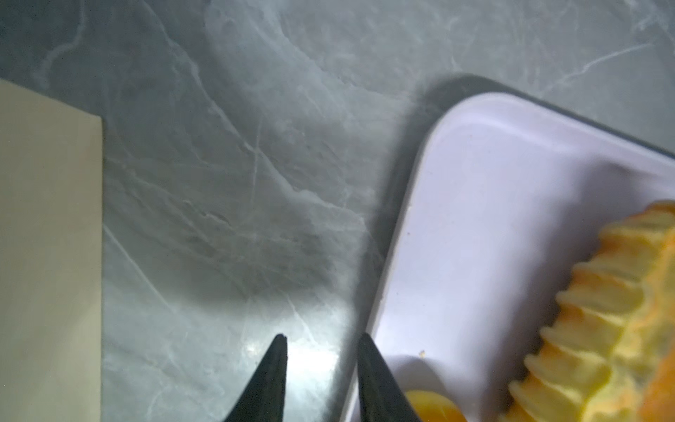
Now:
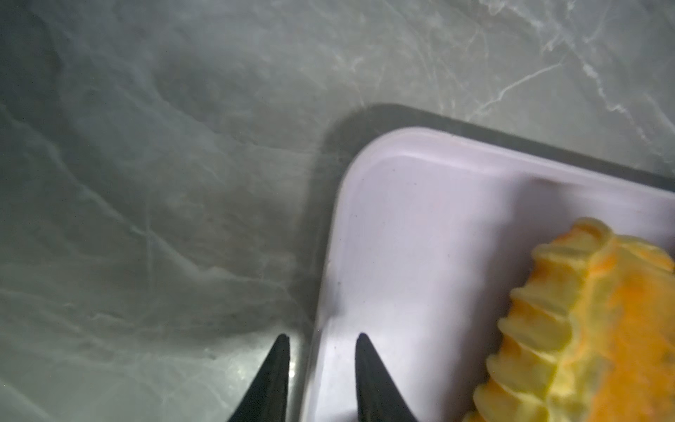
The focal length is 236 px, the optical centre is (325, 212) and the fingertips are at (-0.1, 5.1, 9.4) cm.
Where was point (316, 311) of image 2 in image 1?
[388, 248]
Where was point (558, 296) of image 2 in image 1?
[630, 265]
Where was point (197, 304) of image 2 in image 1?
[287, 220]
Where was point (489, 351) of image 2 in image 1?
[543, 323]
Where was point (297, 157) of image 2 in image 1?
[389, 102]
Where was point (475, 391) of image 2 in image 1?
[526, 358]
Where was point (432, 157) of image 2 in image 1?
[510, 128]
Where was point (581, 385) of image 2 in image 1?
[648, 349]
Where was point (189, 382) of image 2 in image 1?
[271, 289]
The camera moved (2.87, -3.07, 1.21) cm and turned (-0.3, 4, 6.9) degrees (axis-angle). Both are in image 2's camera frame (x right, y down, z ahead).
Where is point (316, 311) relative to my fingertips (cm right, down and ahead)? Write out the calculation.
Same point in image 1: (388, 248)
Lens distortion: small
Corrected for the turn = (388, 248) rotated by (0.3, -4, -6.9) degrees = (374, 239)
Shift in y = 239 − 311 = -72 px
Pixels from centre = 239 − 212 = 27 px
Depth = (focal length × move down − pixels from centre × move ahead) ÷ shift = (236 × (-3.07) − 27 × 1.21) ÷ (-72) = (-724.52 − 32.67) ÷ (-72) = -757.19 ÷ (-72) = 10.5 cm
Right of the camera ≈ -0.4 cm
Down from the camera ≈ 4.1 cm
From the fingertips = (right, down, depth) − fingertips = (-0.4, 4.1, 10.5) − (-0.1, 5.1, 9.4) = (-0.3, -1.0, 1.1) cm
Between the fingers? maybe
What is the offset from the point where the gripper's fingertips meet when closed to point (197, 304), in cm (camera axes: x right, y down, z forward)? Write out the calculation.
Same point in image 1: (287, 220)
Lens distortion: small
Corrected for the turn = (287, 220) rotated by (0.3, -4, -6.9) degrees = (271, 224)
Shift in y = 224 − 304 = -80 px
Pixels from centre = 224 − 212 = 12 px
Depth = (focal length × move down − pixels from centre × move ahead) ÷ shift = (236 × (-3.07) − 12 × 1.21) ÷ (-80) = (-724.52 − 14.52) ÷ (-80) = -739.04 ÷ (-80) = 9.2 cm
Right of the camera ≈ -5.0 cm
Down from the camera ≈ 3.3 cm
From the fingertips = (right, down, depth) − fingertips = (-5.0, 3.3, 9.2) − (-0.1, 5.1, 9.4) = (-4.9, -1.8, -0.2) cm
Between the fingers? maybe
